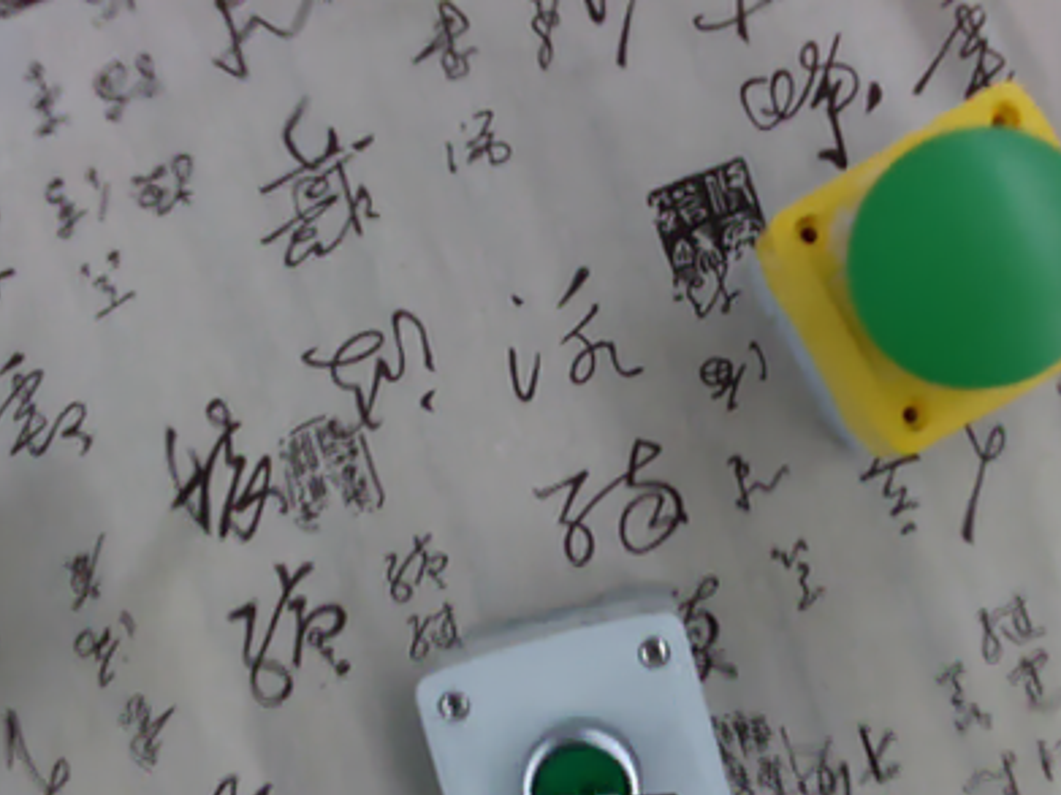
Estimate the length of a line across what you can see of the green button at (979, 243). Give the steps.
Actual size ≈ 5.7 cm
Endpoints: (979, 131), (979, 386)
Size in pixels = 386 - 131 = 255 px
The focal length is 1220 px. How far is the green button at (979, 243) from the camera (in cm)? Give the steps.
Depth = focal length × actual size / size in pixels = 1220 × 5.7 / 255 = 27.3 cm
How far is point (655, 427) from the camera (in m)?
0.369
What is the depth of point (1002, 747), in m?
0.370
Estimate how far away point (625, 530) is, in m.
0.370
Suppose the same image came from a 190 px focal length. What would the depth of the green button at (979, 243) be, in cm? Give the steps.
Depth = focal length × actual size / size in pixels = 190 × 5.7 / 255 = 4.2 cm
